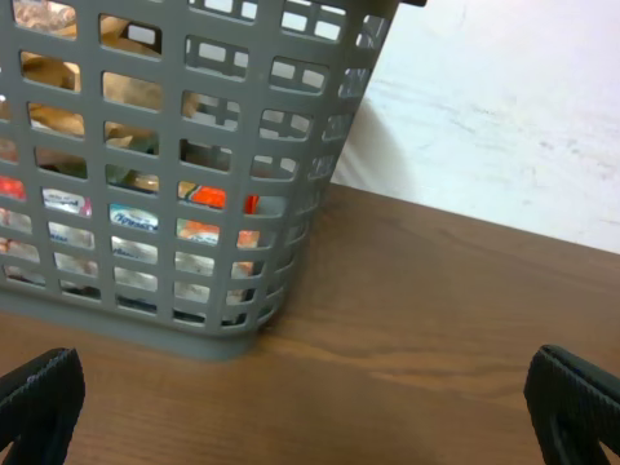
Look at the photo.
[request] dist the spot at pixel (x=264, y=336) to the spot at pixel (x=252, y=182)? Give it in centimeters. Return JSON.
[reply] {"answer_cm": 17.0}
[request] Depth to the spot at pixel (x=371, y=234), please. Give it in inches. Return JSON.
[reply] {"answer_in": 20.6}
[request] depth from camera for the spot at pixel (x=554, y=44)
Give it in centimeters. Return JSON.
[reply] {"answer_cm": 51.3}
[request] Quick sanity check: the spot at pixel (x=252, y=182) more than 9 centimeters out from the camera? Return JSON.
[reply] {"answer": true}
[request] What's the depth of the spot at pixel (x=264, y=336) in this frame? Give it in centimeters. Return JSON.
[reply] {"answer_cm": 33.6}
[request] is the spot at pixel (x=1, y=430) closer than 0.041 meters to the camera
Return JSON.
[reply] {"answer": false}
